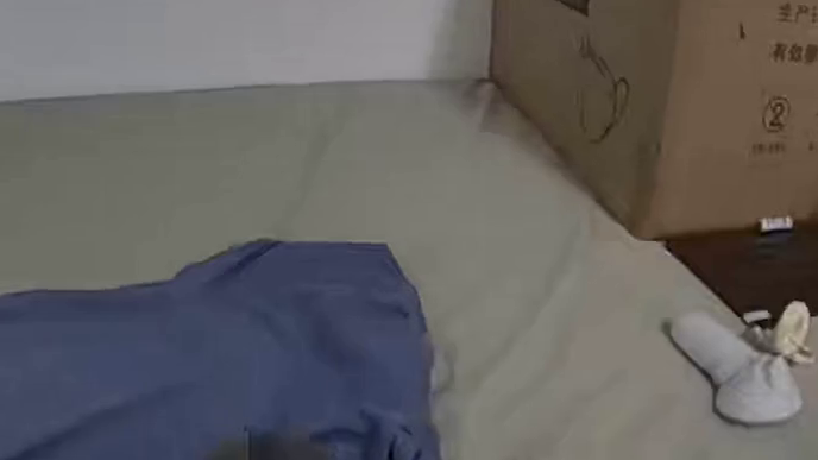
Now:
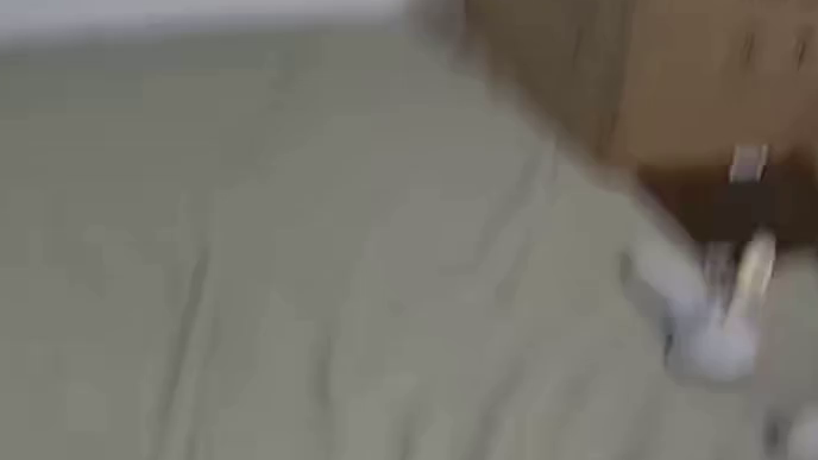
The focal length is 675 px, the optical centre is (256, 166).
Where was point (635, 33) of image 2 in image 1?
[672, 104]
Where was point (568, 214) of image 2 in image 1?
[603, 283]
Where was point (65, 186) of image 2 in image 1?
[97, 251]
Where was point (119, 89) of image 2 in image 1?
[145, 156]
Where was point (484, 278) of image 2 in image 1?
[527, 348]
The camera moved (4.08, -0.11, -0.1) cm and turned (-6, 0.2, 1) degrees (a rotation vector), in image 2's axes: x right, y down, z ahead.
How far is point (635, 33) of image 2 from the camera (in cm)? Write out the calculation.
Match in image 1: (672, 104)
Lens distortion: too large to triangulate
Depth by eye ≈ 57.1 cm
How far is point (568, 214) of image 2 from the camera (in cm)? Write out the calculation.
Match in image 1: (603, 283)
Lens distortion: too large to triangulate
Depth by eye ≈ 69.4 cm
